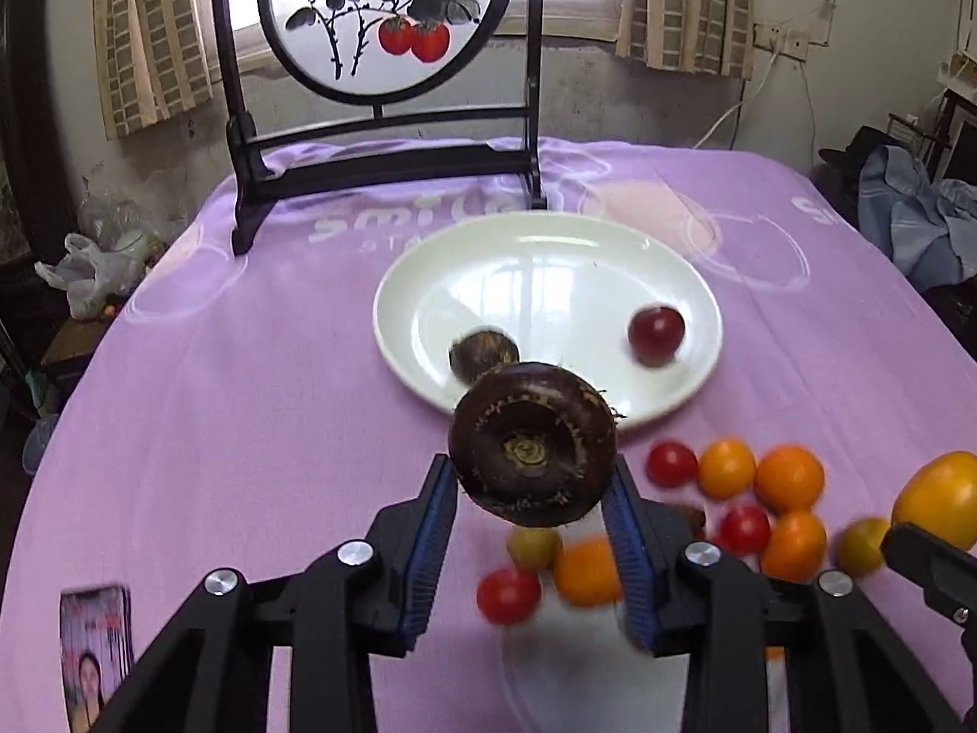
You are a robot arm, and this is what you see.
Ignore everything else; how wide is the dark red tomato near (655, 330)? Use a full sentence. The span of the dark red tomato near (655, 330) from edge to edge is 3.8 cm.
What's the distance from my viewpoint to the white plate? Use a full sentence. The distance from the camera to the white plate is 38.7 cm.
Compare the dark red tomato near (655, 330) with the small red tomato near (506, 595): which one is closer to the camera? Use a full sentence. Of the small red tomato near (506, 595) and the dark red tomato near (655, 330), the one nearer the lens is the small red tomato.
